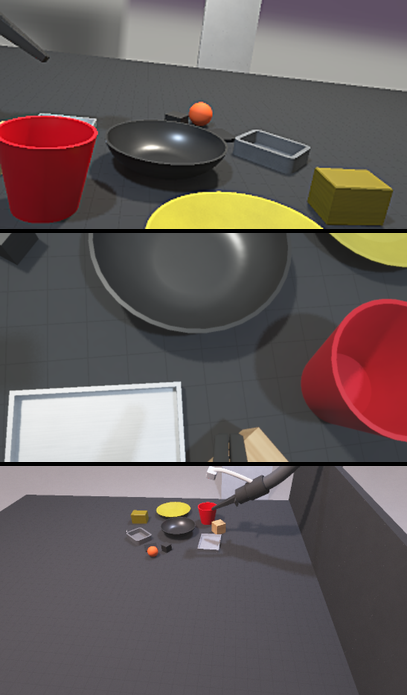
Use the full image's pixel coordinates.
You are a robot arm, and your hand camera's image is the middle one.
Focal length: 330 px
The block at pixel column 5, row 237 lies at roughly 24.1 cm from the camera.
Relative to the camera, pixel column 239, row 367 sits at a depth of 26.4 cm.
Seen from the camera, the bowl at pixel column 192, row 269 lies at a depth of 27.8 cm.
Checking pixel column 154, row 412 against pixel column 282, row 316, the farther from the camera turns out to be pixel column 282, row 316.
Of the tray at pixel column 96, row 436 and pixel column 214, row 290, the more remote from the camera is pixel column 214, row 290.
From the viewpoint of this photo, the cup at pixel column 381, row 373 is 25.8 cm away.
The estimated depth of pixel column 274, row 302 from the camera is 28.3 cm.
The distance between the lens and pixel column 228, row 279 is 27.9 cm.
